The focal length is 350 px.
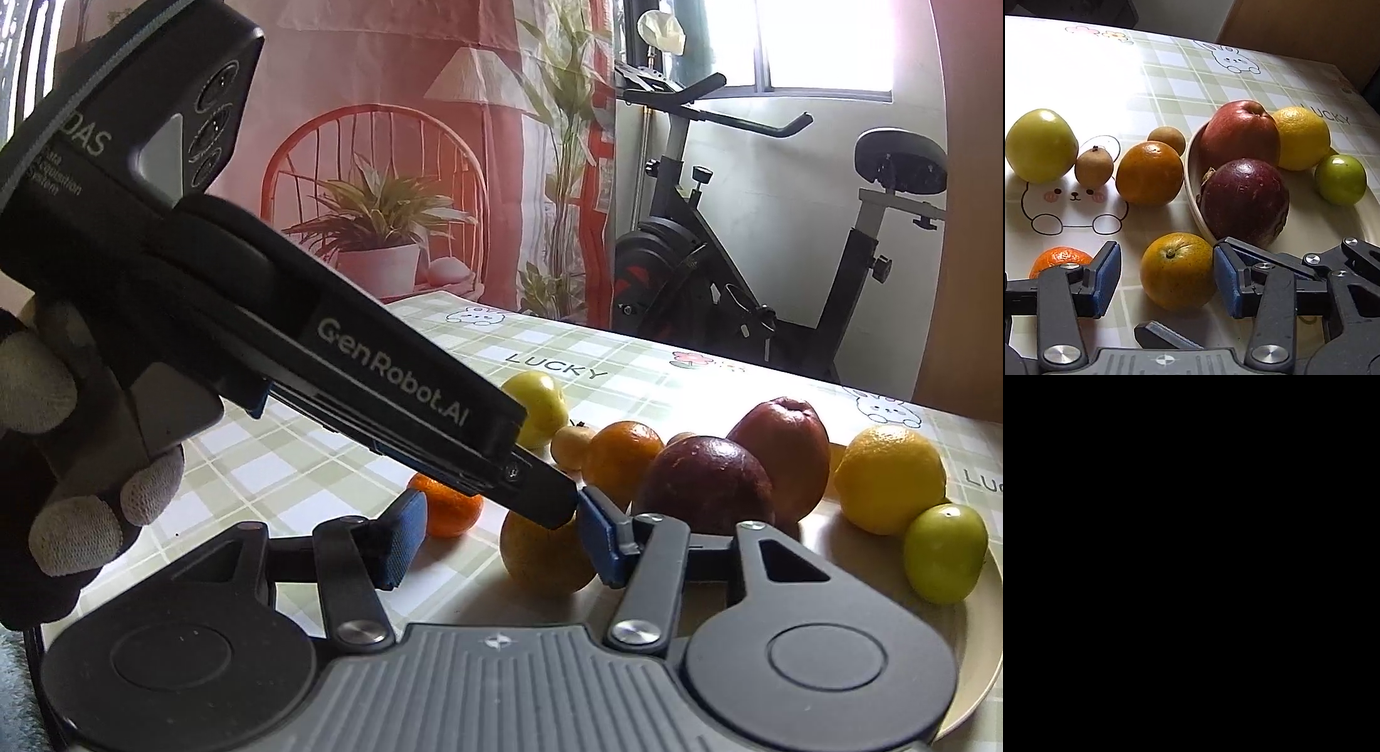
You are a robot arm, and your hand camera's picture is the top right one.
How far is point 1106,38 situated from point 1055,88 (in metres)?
0.129

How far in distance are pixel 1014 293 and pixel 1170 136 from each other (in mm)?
188

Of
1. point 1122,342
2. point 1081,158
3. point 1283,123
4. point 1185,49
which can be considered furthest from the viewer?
point 1185,49

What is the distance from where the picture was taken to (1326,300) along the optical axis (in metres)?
0.097

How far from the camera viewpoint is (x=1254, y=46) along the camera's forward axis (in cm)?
63.6

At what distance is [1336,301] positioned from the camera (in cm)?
8.4

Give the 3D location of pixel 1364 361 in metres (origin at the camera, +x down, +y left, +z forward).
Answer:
(0.034, -0.034, 0.057)

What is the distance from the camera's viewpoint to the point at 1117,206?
22.9cm

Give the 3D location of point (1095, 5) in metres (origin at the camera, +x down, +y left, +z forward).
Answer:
(-0.532, 0.278, 0.908)

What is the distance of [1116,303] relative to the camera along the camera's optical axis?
185mm

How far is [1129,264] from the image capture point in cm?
20.5

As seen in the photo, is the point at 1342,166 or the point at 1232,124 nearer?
the point at 1232,124

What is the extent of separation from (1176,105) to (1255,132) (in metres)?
0.115

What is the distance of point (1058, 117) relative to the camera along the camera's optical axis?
20.1 cm

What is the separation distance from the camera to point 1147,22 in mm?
1236

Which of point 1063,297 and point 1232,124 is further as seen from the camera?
point 1232,124

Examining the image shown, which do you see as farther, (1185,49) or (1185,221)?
(1185,49)

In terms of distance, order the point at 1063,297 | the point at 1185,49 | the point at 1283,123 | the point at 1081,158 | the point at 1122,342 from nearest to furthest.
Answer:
the point at 1063,297
the point at 1122,342
the point at 1081,158
the point at 1283,123
the point at 1185,49

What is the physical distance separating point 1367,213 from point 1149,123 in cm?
21.5

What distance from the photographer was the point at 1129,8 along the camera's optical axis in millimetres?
949

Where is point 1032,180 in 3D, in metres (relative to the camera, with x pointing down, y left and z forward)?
(-0.003, 0.099, 0.203)

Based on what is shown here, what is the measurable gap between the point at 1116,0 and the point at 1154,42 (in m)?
0.626

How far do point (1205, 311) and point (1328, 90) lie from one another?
44.1cm
